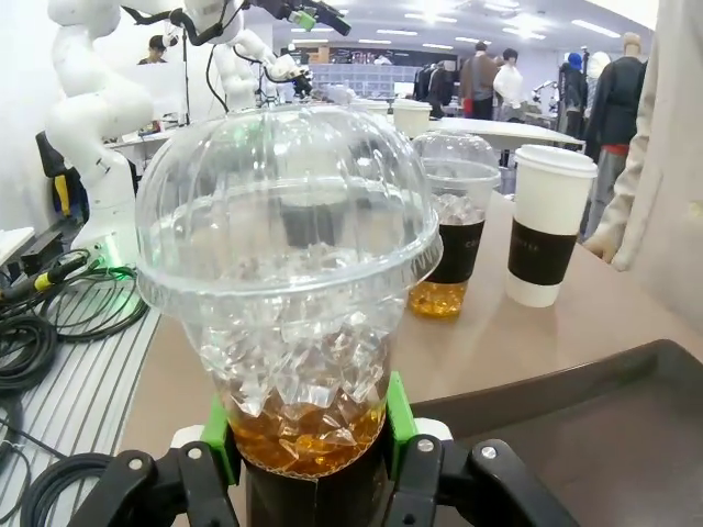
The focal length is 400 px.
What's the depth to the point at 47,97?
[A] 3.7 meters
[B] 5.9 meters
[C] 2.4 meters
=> C
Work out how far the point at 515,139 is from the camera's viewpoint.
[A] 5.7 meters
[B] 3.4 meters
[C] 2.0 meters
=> C
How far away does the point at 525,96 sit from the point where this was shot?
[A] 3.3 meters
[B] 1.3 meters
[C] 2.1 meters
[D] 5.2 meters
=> D
